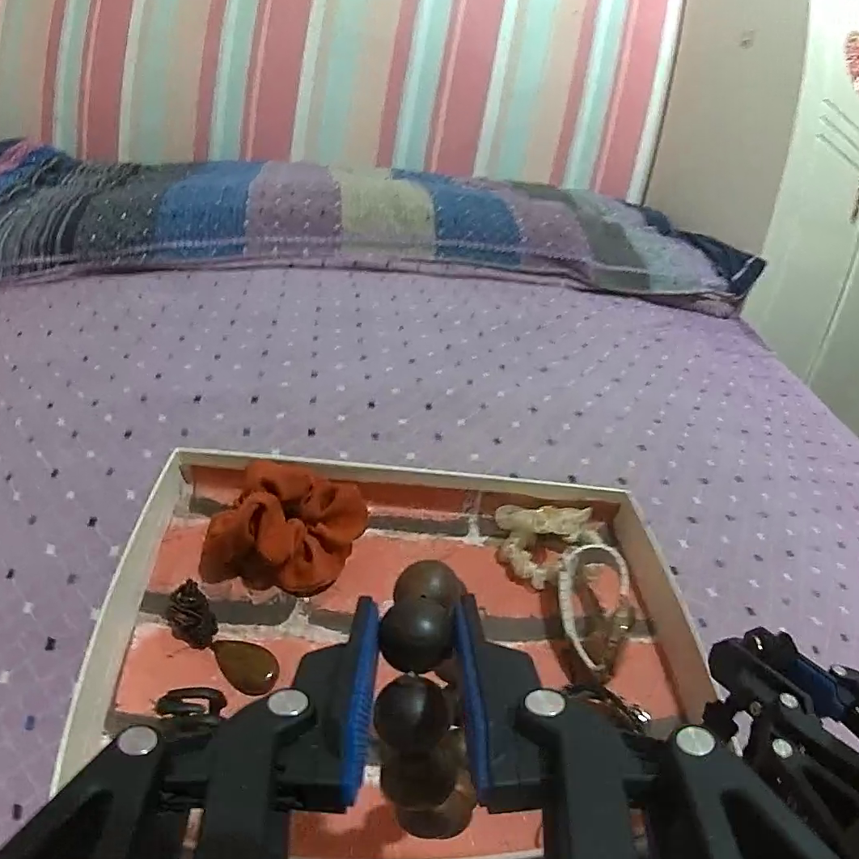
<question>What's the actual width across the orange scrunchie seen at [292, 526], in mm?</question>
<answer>80 mm.</answer>
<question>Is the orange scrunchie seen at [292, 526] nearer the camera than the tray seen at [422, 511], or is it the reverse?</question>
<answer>The orange scrunchie.</answer>
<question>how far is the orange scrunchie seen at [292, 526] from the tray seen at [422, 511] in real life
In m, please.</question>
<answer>0.104 m.</answer>
